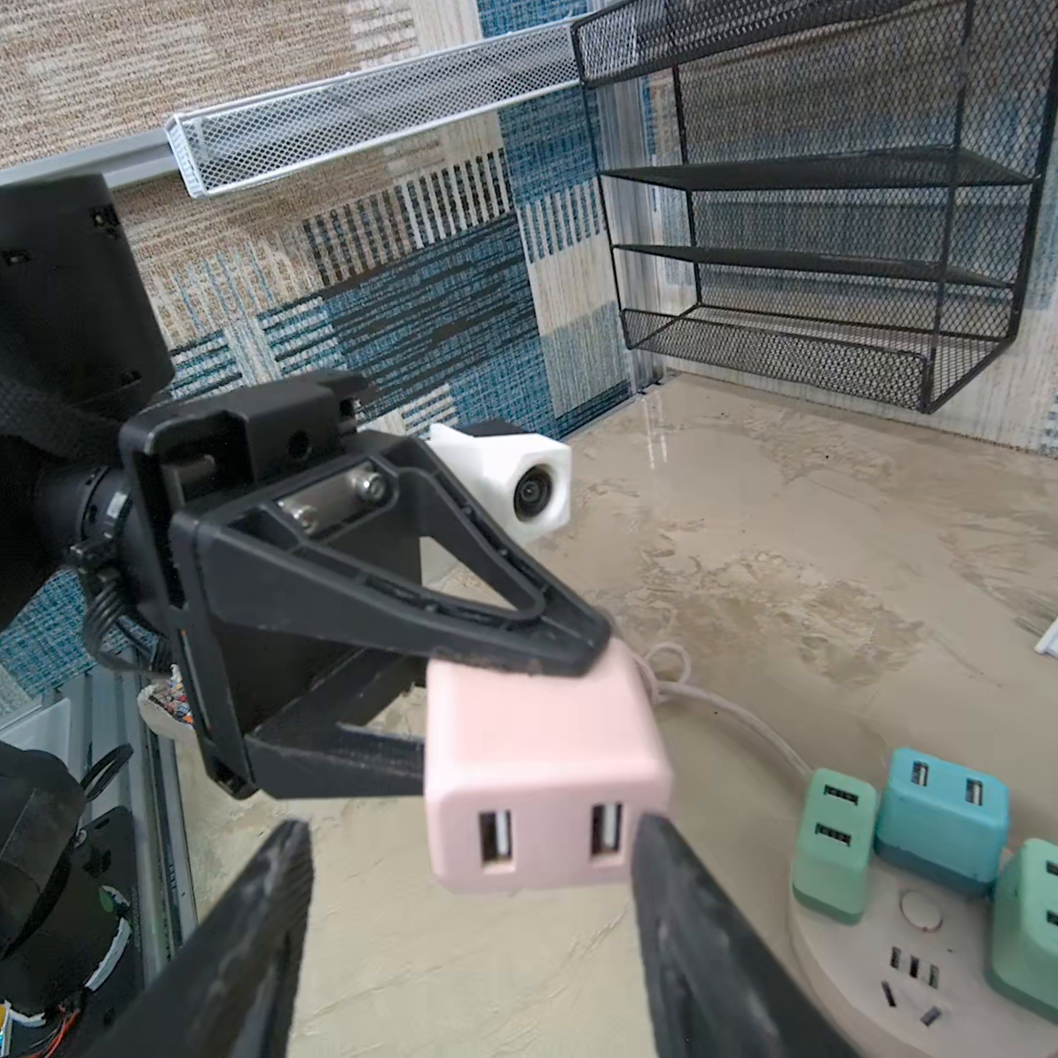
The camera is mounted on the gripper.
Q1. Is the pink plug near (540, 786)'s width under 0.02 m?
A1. No

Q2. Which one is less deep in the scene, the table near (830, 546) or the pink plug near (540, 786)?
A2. The pink plug

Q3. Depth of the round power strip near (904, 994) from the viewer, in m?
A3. 0.237 m

